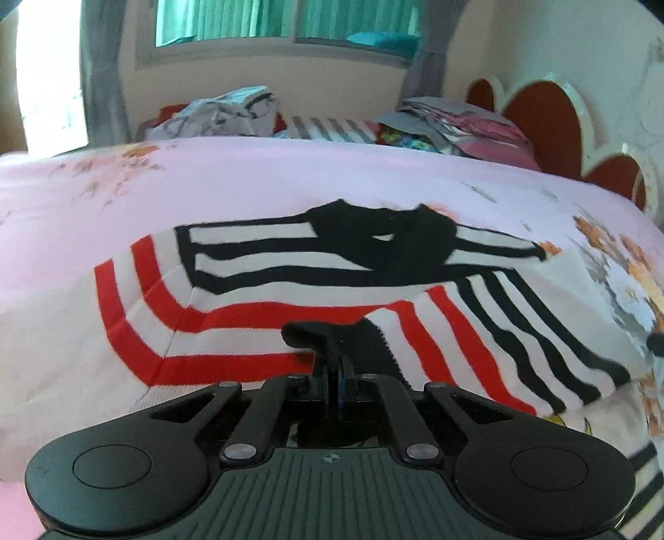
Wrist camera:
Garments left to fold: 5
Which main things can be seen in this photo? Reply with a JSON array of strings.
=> ["sweater", "bed", "bedspread", "headboard", "window", "curtains", "piles of clothes", "gripper"]
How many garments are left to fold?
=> 5 garments
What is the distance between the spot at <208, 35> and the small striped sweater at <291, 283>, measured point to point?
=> approx. 192.0 cm
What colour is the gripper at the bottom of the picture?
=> The gripper is black and dark grey.
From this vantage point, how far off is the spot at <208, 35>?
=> approx. 125.1 cm
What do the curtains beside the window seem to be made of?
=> Fabric
